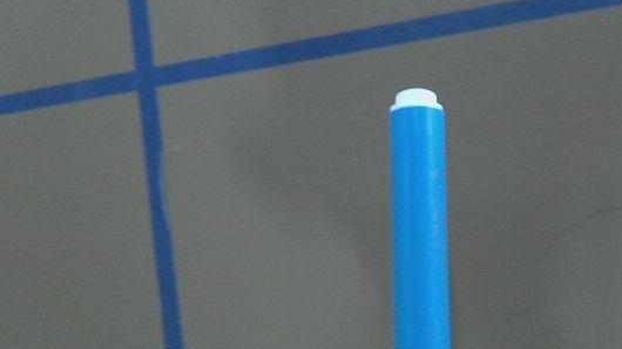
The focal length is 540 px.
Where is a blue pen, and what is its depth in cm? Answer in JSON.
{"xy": [418, 129], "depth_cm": 13.4}
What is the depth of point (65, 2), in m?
0.27
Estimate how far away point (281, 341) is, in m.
0.26
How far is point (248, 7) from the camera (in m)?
0.26
